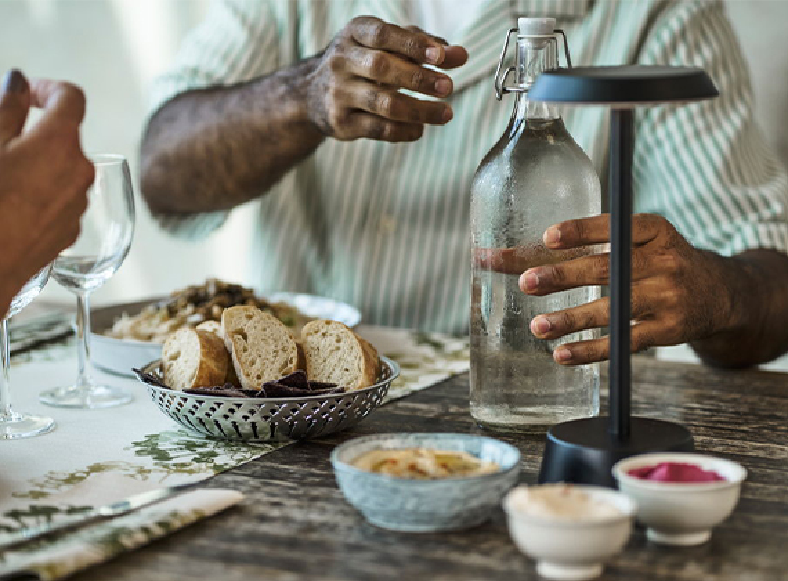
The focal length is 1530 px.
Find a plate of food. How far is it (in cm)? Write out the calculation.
Pixel: (194, 310)
Opposite edges: (91, 335), (354, 307)
Size in the image = √((354 - 91)² + (335 - 307)²) = 264 px
Physical size ≈ 25.4 cm
Depth = focal length · physical size / size in the image = 1530 · 25.4 / 264 = 147.2 cm
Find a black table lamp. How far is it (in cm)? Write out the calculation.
Pixel: (620, 428)
Opposite edges: (603, 482), (628, 67)
Size in the image = √((628 - 603)² + (482 - 67)²) = 416 px
Physical size ≈ 28.2 cm
Depth = focal length · physical size / size in the image = 1530 · 28.2 / 416 = 103.7 cm
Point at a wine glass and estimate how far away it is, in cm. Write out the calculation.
Pixel: (94, 273)
Opposite edges: (78, 406), (111, 157)
Size in the image = √((111 - 78)² + (406 - 157)²) = 251 px
Physical size ≈ 21.6 cm
Depth = focal length · physical size / size in the image = 1530 · 21.6 / 251 = 131.7 cm
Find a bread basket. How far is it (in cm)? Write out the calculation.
Pixel: (268, 410)
Opposite edges: (161, 410), (382, 401)
Size in the image = √((382 - 161)² + (410 - 401)²) = 221 px
Physical size ≈ 16.8 cm
Depth = focal length · physical size / size in the image = 1530 · 16.8 / 221 = 116.3 cm
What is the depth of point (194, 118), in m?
1.877
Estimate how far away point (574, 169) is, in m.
1.187
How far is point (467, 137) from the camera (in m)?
1.873
